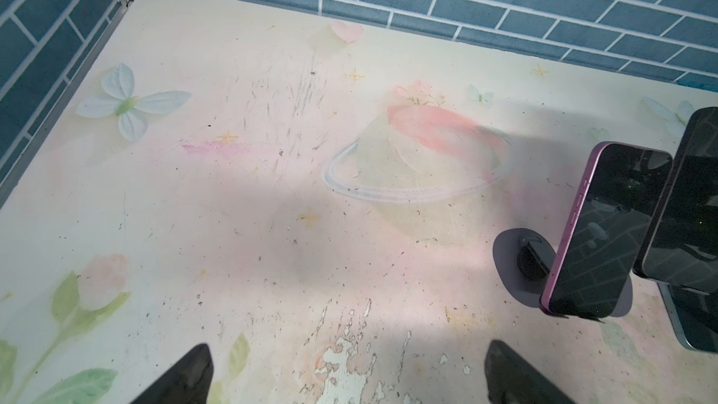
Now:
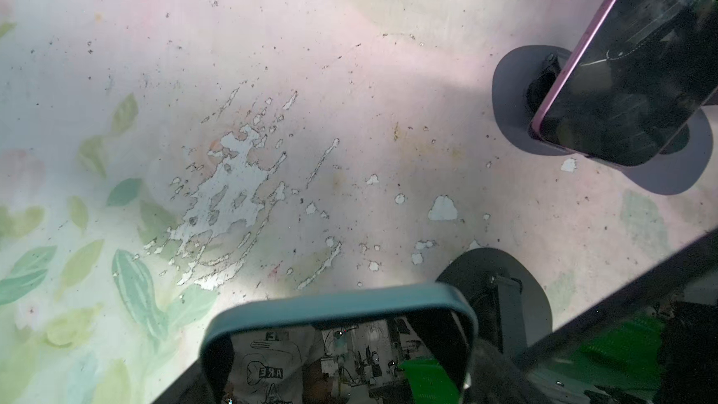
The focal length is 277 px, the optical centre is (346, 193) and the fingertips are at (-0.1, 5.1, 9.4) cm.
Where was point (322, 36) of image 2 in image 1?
[377, 251]
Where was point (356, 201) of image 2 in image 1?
[437, 382]
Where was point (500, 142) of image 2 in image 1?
[514, 304]
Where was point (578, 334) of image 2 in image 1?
out of view
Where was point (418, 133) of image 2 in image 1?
[461, 311]
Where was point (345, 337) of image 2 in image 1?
out of view
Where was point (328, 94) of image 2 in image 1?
[393, 296]
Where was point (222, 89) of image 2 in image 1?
[314, 311]
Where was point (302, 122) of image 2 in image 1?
[380, 324]
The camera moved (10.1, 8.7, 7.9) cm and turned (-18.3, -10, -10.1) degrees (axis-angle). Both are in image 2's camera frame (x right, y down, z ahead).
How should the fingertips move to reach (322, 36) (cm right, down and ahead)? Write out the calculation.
In image 1: (377, 251)
Lens distortion: small, but non-square pixels can throw off triangulation
Estimated depth ~ 21.6 cm
Right of the camera ~ -1.9 cm
Down from the camera ~ -11.5 cm
From the fingertips = (right, down, depth) - fingertips = (-1.9, -11.5, 21.6) - (-0.1, 5.1, 9.4) = (-1.8, -16.6, 12.2) cm
Would the fingertips close on that exact spot? no
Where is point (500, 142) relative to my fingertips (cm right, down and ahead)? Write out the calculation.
In image 1: (514, 304)
Lens distortion: small, but non-square pixels can throw off triangulation
Estimated depth ~ 20.8 cm
Right of the camera ~ 11.5 cm
Down from the camera ~ -3.6 cm
From the fingertips = (right, down, depth) - fingertips = (11.5, -3.6, 20.8) - (-0.1, 5.1, 9.4) = (11.6, -8.7, 11.4) cm
Would the fingertips close on that exact spot? no
